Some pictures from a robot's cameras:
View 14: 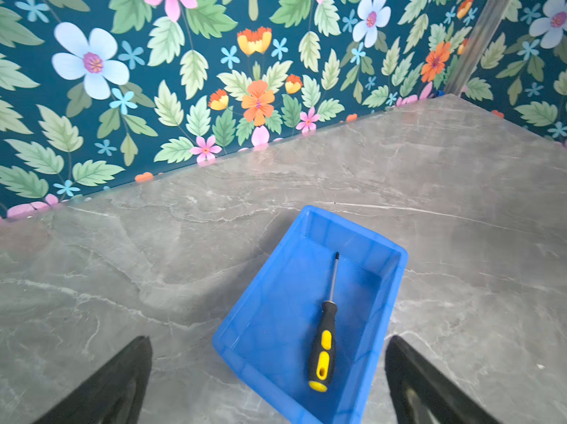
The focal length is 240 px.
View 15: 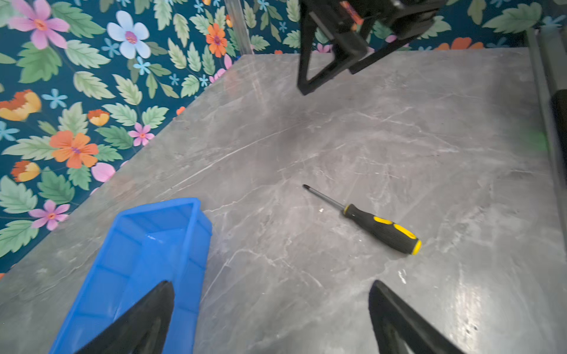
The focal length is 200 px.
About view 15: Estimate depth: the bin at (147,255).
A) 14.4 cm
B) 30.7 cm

B)

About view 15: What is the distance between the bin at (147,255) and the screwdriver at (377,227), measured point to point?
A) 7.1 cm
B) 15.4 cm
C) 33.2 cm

C)

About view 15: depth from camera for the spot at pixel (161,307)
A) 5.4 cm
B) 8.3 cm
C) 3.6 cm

B)

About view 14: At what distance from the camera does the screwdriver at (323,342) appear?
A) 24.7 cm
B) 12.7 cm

A)

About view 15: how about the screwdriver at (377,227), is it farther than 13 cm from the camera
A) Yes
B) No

A)

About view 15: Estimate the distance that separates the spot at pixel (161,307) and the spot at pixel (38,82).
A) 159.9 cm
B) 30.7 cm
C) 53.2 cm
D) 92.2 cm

C)

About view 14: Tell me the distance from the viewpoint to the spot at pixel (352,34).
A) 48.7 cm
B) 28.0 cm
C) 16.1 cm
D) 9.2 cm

A)

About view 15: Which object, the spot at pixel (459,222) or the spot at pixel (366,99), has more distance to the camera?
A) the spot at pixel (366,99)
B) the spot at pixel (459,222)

A)

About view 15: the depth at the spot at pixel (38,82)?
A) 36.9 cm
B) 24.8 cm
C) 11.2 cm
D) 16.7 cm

A)

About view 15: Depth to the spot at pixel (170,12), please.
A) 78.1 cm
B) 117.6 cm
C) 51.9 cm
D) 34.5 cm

C)

